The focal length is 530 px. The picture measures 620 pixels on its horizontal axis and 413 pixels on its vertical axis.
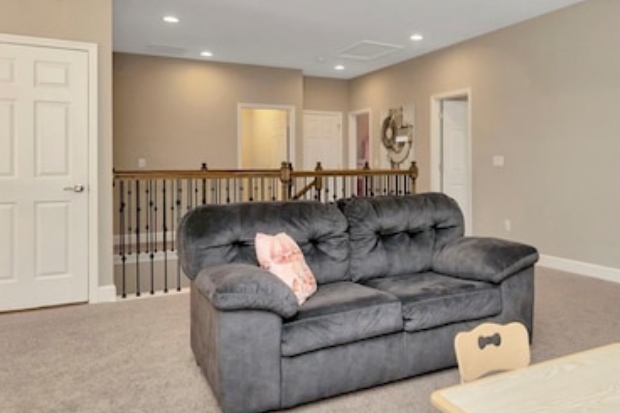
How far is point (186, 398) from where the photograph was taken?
9.21 ft

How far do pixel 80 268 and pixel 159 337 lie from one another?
1.32 m

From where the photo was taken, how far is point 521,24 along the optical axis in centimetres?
568

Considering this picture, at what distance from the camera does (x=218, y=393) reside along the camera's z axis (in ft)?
8.25

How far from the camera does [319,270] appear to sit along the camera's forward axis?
3198 millimetres

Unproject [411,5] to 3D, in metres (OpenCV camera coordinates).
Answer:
(1.05, -2.06, 5.22)

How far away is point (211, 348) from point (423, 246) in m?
1.52

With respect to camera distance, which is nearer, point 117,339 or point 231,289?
point 231,289

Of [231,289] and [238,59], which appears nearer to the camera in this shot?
[231,289]

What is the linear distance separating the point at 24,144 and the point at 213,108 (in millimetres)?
4314

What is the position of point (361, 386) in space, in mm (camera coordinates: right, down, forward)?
(268, 891, 2682)

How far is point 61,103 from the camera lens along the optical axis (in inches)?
180

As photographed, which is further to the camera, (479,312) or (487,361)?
(479,312)

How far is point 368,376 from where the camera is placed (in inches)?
106

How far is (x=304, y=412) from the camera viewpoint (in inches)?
102

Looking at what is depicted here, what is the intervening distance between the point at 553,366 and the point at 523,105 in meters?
4.78

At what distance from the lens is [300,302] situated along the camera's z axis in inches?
109

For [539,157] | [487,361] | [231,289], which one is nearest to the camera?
[487,361]

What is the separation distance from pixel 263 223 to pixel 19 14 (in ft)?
9.27

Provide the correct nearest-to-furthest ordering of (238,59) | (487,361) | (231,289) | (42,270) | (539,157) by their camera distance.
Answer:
(487,361) → (231,289) → (42,270) → (539,157) → (238,59)

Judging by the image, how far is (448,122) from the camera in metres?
7.40

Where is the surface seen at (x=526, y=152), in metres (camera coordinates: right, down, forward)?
(2.49, -0.62, 5.74)

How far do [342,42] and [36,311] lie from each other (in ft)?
15.2
